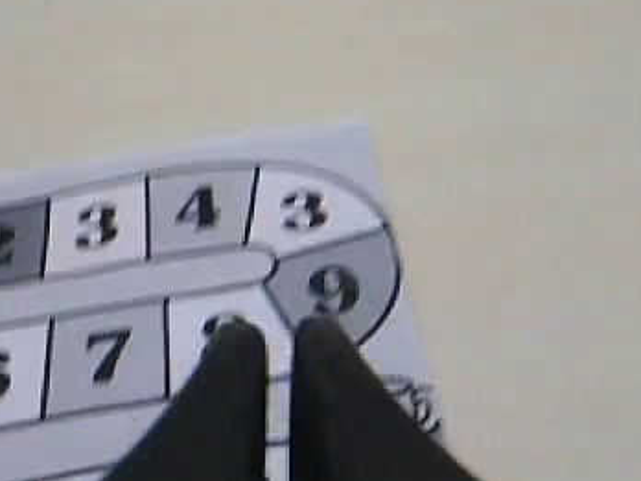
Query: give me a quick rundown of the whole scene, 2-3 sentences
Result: A white printed sheet with a curved track of numbered white and grey cells lies on a plain pale beige surface. Dark gripper jaws come in from the bottom and cover part of the print. The image is a bit blurry, and the surface to the right of the sheet is empty.
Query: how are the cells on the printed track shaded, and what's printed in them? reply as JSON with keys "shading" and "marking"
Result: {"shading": "alternating white and grey", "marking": "bold black numbers"}
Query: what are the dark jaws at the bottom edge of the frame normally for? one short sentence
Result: They're normally used for gripping and picking up objects.
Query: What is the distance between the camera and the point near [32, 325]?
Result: The camera is separated from the point near [32, 325] by 35.8 cm.
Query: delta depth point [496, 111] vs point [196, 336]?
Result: The depth gap between point [196, 336] and the farther point [496, 111] is 6.8 cm.
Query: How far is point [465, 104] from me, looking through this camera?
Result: From the viewpoint of this photo, point [465, 104] is 42.1 cm away.
